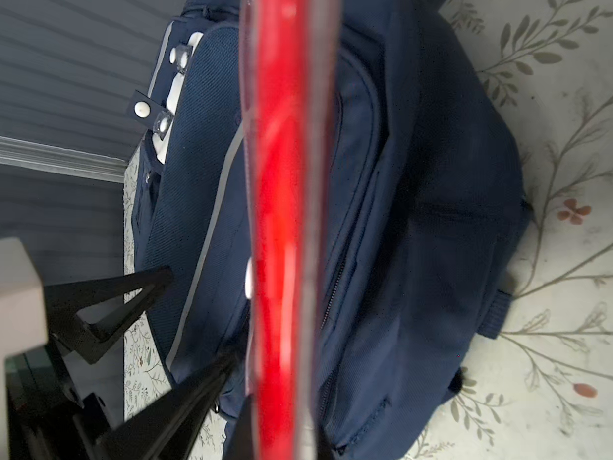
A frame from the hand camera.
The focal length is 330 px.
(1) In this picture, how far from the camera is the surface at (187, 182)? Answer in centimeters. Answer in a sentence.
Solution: The distance from the camera to the surface at (187, 182) is 26.8 cm.
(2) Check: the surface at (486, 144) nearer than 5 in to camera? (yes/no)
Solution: No
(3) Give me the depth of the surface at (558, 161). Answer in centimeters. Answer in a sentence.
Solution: The estimated depth of the surface at (558, 161) from the camera is 18.2 cm.
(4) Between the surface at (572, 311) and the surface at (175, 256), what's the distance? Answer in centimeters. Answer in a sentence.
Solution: The Euclidean distance from the surface at (572, 311) to the surface at (175, 256) measures 25.9 cm.
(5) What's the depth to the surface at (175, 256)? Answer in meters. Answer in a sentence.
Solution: The range from the camera to the surface at (175, 256) is 0.272 m.
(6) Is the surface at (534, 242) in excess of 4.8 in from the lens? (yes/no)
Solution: Yes
